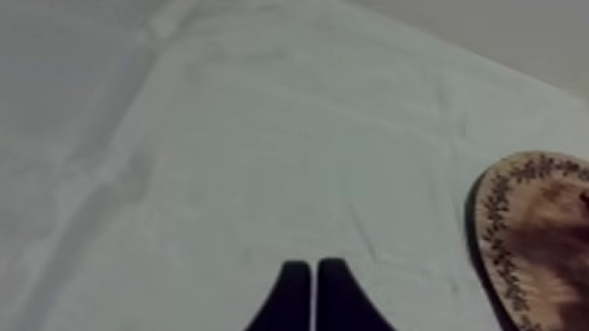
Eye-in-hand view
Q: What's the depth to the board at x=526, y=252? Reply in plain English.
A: From the viewpoint of this photo, the board at x=526, y=252 is 44.2 centimeters away.
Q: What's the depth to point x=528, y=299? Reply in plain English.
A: From the viewpoint of this photo, point x=528, y=299 is 40.1 centimeters away.
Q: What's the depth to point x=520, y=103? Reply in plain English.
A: From the viewpoint of this photo, point x=520, y=103 is 63.7 centimeters away.
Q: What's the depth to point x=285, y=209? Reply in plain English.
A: From the viewpoint of this photo, point x=285, y=209 is 41.1 centimeters away.
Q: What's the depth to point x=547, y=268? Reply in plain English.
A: From the viewpoint of this photo, point x=547, y=268 is 43.7 centimeters away.
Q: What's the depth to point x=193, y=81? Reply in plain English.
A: From the viewpoint of this photo, point x=193, y=81 is 48.7 centimeters away.
